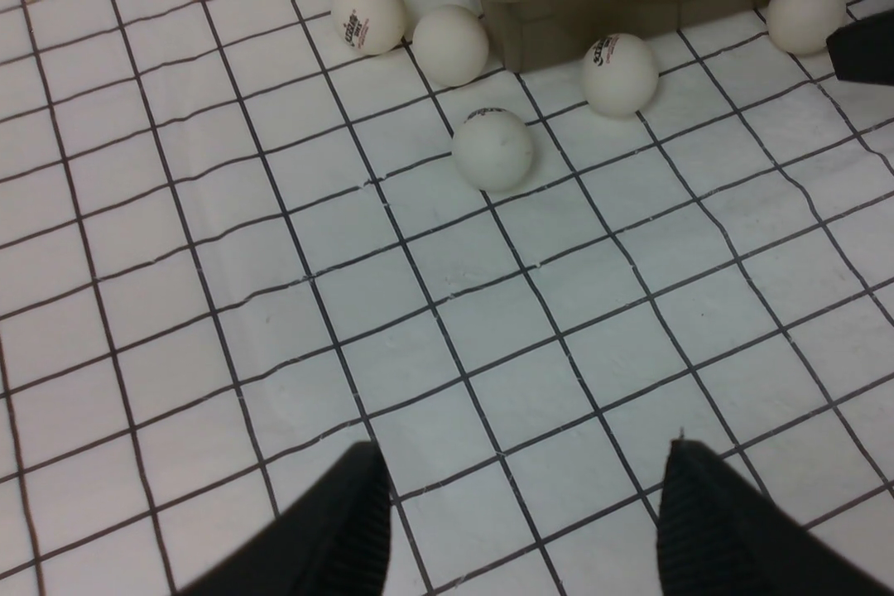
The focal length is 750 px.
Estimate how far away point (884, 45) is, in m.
0.300
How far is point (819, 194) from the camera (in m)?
0.379
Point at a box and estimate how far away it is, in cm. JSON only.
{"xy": [542, 30], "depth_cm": 37.3}
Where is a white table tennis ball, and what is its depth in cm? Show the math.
Pixel: (491, 139)
Opposite edges: (464, 122), (523, 177)
Apparent size = sqrt((523 - 464)^2 + (177 - 122)^2) = 81 px
Physical size: about 3.9 cm
Depth = focal length * physical size / apparent size = 750 * 3.9 / 81 = 36.1 cm
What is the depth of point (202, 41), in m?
0.424
